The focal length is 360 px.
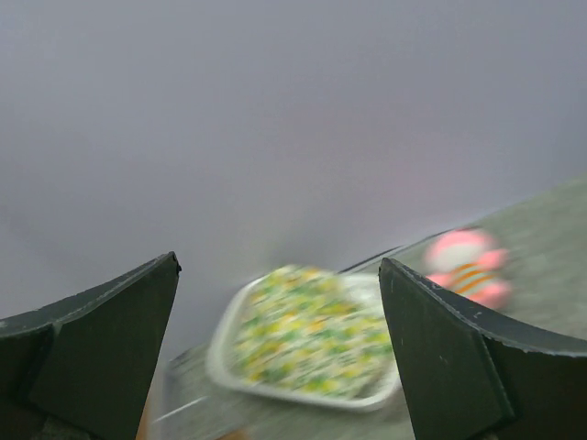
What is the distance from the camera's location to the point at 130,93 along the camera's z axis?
1.699 ft

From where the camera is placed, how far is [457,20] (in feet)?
1.85

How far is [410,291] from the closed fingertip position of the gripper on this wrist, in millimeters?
57

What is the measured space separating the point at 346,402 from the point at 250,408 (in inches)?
8.67

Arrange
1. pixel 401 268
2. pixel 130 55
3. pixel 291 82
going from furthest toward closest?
1. pixel 291 82
2. pixel 130 55
3. pixel 401 268

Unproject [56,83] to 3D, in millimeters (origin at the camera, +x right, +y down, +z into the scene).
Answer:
(-324, -190, 487)

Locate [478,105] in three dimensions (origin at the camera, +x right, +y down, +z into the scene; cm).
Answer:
(34.4, -21.5, 65.7)

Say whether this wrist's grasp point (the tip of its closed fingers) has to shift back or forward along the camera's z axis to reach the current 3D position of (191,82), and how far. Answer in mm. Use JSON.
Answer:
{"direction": "forward", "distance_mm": 381}

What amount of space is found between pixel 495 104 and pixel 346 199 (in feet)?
1.07

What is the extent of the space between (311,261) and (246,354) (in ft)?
0.76

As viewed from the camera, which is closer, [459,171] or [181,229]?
[181,229]

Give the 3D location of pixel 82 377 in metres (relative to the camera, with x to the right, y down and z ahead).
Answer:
(-0.050, 0.037, 0.084)

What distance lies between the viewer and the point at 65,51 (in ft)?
1.54

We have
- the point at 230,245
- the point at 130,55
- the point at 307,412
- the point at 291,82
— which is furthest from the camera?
the point at 230,245

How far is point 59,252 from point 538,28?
2.994 feet

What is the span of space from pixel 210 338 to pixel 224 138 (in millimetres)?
471

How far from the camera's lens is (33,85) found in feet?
1.58

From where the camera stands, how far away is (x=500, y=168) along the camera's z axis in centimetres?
75.1

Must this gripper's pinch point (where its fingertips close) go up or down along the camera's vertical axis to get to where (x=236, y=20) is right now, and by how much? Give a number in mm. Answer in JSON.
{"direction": "up", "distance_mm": 300}

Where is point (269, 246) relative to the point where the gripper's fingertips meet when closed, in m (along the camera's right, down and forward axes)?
(-0.041, 0.031, 0.584)

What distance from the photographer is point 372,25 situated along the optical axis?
0.54 m

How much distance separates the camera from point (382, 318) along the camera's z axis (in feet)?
2.06

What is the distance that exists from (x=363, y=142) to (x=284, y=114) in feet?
0.52

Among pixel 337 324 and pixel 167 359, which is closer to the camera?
pixel 337 324

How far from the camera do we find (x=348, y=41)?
548 millimetres

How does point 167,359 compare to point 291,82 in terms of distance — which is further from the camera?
point 167,359

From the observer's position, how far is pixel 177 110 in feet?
1.79
